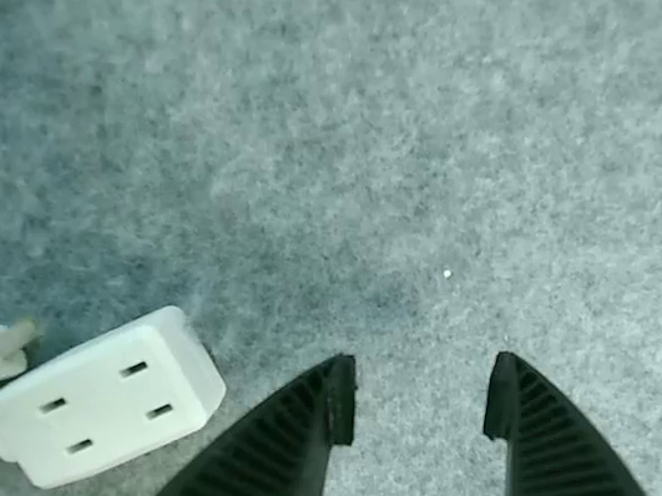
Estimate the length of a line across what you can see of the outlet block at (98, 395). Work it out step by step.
Physical size ≈ 2.9 cm
Edge pixels: (76, 347), (128, 461)
Size in the image = √((128 − 76)² + (461 − 347)²) = 125 px
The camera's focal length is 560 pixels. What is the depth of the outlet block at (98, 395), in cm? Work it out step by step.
Depth = focal length × physical size ÷ size in the image = 560 × 2.9 ÷ 125 = 13.0 cm
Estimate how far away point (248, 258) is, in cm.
14.4
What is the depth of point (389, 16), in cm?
13.3
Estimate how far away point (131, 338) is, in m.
0.127
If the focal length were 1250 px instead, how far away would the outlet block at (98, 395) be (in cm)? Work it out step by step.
Depth = focal length × physical size ÷ size in the image = 1250 × 2.9 ÷ 125 = 29.0 cm
